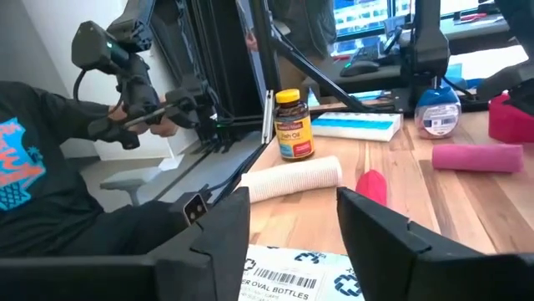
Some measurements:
Prompt: If the hand keeps moving straight where it points, how far until the fingertips are level with the cap @ (288,95)?
Response: 42.4 cm

Prompt: How far is the pink roll @ (497,158) from where the fingertips are?
Response: 40.8 cm

